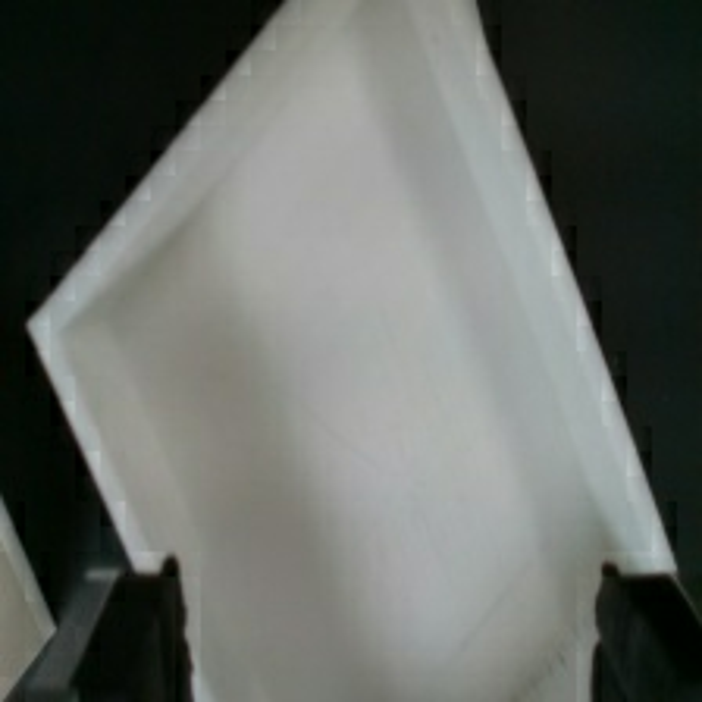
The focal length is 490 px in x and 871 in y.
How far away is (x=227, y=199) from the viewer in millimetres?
212

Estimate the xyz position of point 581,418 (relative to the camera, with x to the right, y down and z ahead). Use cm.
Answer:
(10.3, 1.9, 22.7)

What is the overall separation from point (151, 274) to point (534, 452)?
0.567 ft

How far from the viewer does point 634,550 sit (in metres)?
0.236

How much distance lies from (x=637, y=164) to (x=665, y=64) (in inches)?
1.12

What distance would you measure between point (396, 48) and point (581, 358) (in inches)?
4.51

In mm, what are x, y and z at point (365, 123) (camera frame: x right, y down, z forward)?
(4, -53, 211)

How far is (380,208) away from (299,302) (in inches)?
1.66

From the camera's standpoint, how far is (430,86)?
0.691 feet

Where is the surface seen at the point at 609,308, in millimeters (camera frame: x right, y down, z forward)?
(118, -10, 231)

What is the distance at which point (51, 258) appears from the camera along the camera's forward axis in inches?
8.54

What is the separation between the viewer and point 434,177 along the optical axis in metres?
0.213

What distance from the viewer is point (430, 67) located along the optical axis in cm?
21.0

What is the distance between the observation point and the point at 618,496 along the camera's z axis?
9.17 inches

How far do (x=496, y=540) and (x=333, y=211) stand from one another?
110 mm

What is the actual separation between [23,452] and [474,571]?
203 mm

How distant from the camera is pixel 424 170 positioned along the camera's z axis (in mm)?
213

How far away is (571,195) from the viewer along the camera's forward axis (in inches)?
8.98
